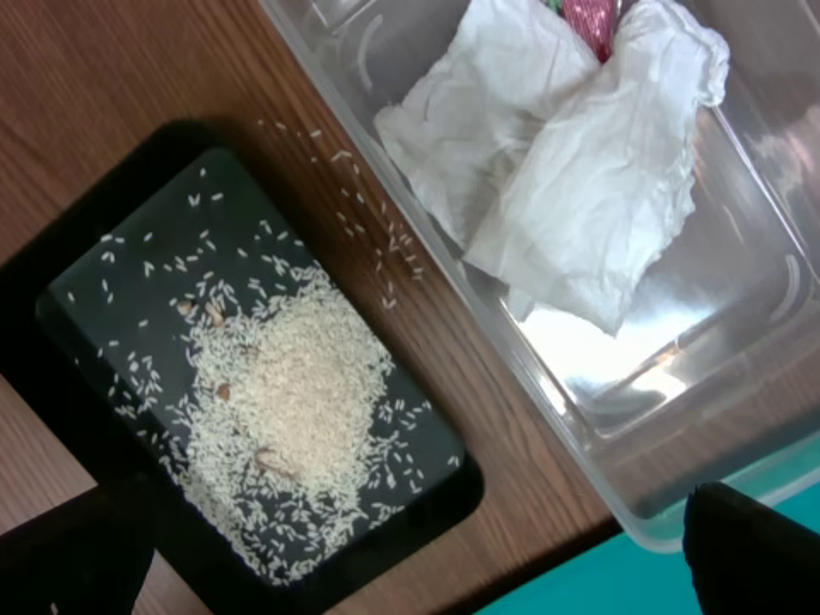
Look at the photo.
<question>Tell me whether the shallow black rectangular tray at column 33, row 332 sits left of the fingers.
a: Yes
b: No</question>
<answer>a</answer>
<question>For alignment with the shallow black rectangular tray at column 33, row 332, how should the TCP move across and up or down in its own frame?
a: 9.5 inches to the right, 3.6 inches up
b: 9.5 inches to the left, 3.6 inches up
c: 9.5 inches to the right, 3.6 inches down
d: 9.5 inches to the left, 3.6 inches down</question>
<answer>d</answer>
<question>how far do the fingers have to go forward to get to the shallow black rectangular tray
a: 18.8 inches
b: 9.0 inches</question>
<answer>b</answer>
